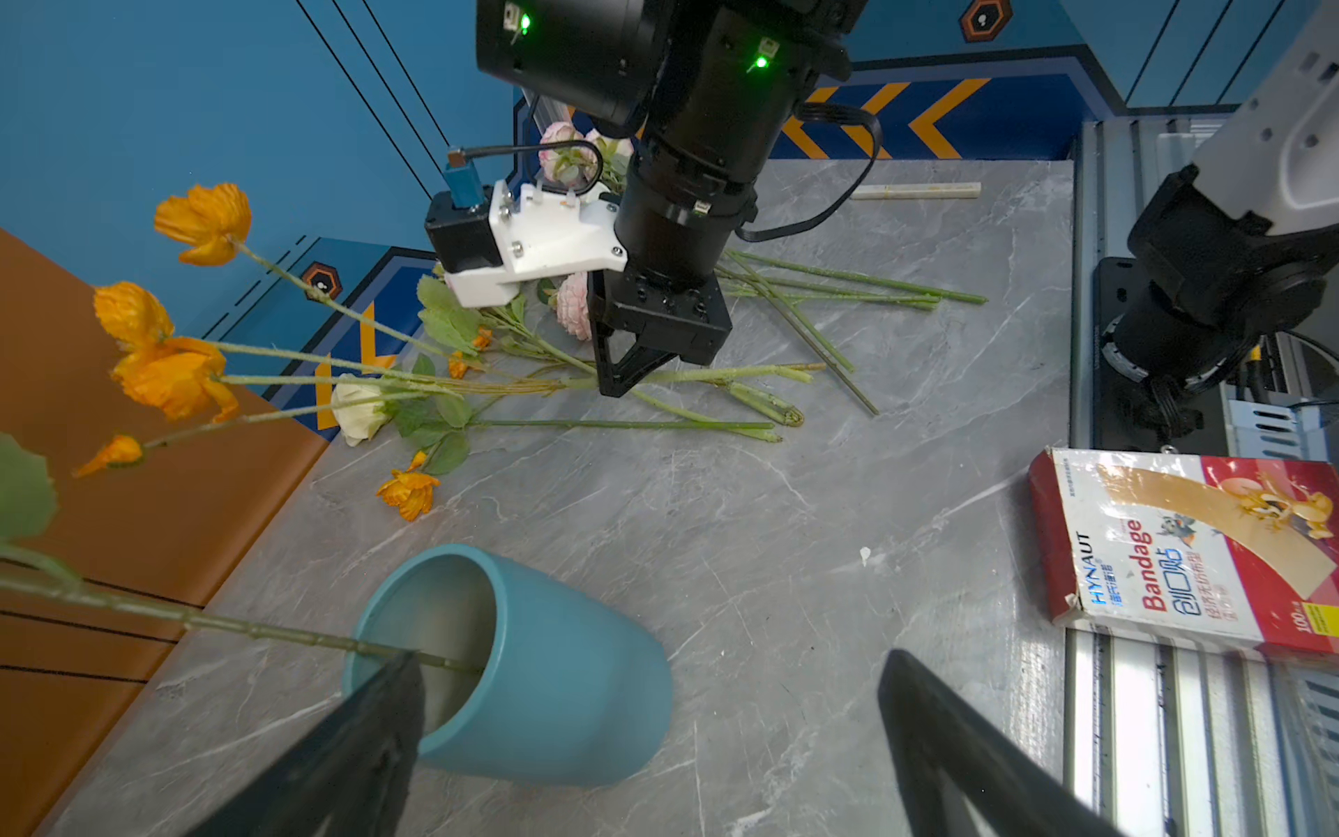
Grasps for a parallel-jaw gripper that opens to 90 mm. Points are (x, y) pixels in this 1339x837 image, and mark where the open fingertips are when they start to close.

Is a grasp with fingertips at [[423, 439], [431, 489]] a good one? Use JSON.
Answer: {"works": false, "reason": "finger_hits_object"}

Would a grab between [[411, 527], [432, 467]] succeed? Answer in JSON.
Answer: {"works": true}

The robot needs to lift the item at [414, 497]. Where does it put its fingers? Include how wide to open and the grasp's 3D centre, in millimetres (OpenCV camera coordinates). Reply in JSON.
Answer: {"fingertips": [[405, 529], [419, 468]], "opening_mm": 63, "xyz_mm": [-243, 84, 476]}

